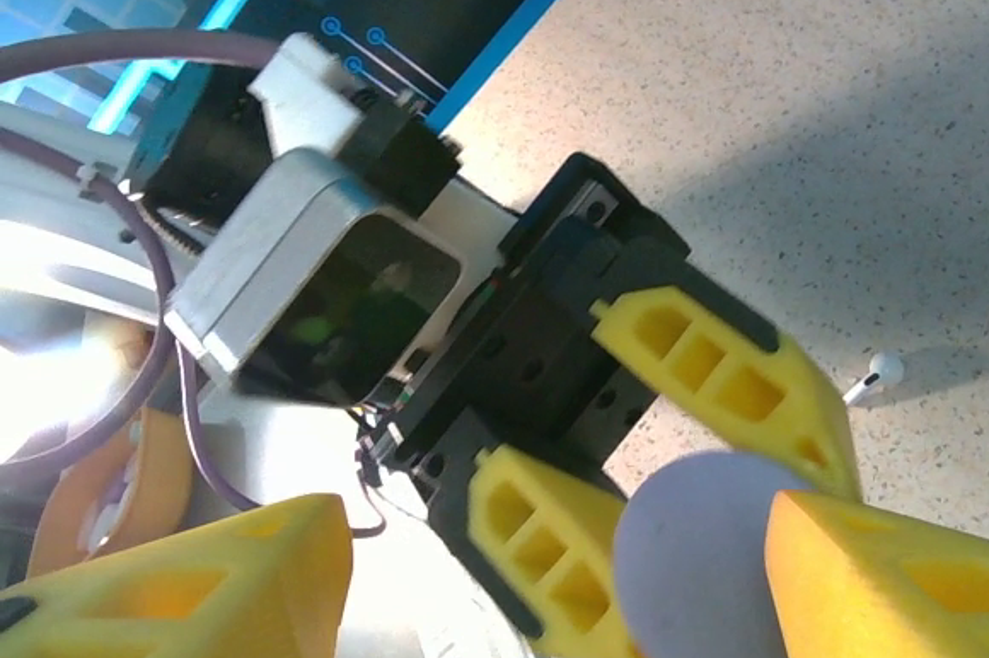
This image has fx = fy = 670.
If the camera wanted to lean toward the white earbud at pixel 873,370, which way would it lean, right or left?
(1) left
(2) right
(2) right
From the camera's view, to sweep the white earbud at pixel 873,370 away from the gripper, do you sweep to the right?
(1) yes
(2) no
(1) yes
